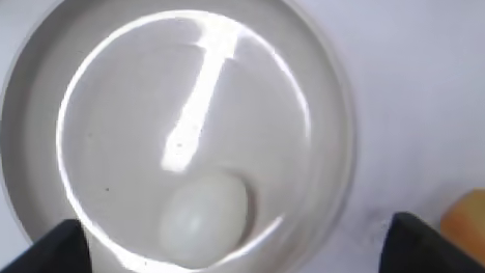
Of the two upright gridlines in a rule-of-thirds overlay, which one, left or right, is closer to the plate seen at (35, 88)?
left

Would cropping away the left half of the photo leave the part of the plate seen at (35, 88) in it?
no

